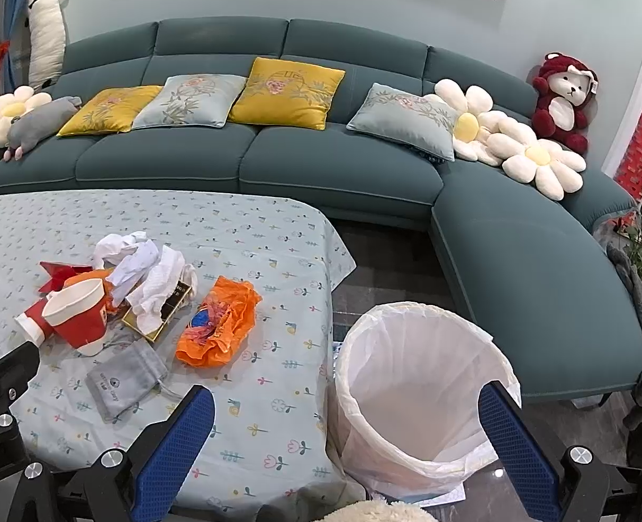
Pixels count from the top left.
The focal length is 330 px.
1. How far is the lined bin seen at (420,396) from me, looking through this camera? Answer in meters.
I'd estimate 0.51 m.
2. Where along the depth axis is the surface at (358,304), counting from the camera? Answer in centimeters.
It's about 109 cm away.
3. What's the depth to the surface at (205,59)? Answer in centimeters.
That's 133 cm.
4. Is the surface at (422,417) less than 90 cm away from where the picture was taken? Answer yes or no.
yes
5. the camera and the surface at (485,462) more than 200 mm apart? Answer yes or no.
yes
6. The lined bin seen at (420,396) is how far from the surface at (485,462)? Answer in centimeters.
Around 24 cm.
